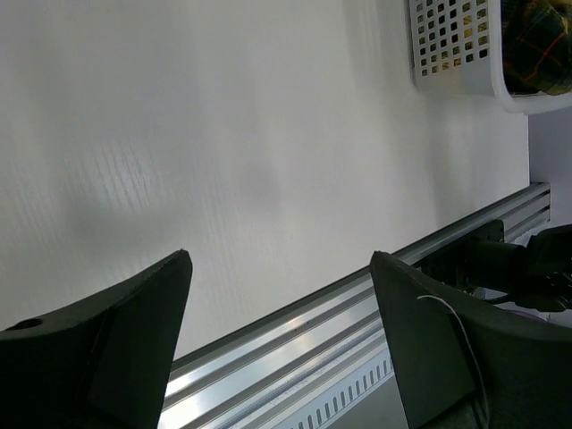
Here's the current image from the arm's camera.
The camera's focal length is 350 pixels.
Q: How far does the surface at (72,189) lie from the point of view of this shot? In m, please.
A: The distance from the camera to the surface at (72,189) is 0.205 m.
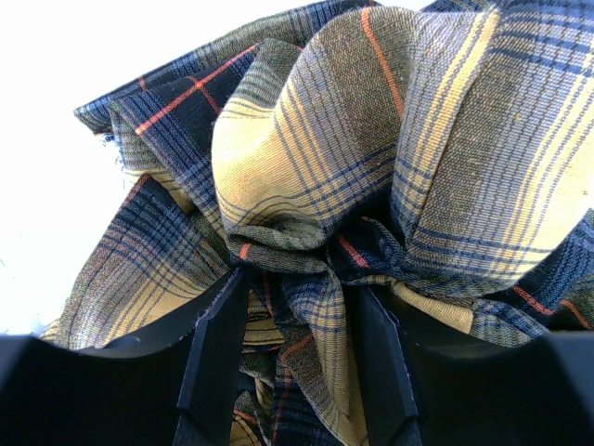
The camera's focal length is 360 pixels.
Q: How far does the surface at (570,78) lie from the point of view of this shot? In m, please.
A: The distance from the camera to the surface at (570,78) is 0.070 m.
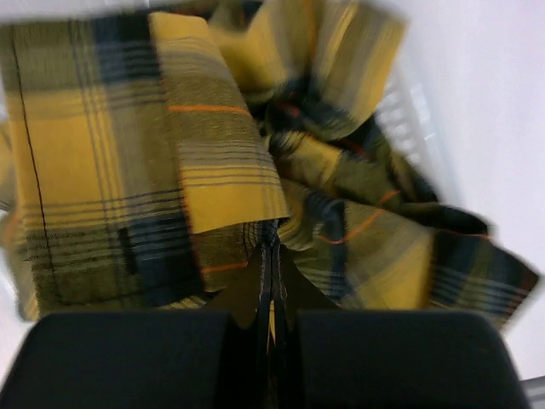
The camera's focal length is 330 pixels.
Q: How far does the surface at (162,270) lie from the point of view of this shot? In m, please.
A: The distance from the camera to the surface at (162,270) is 0.120 m.
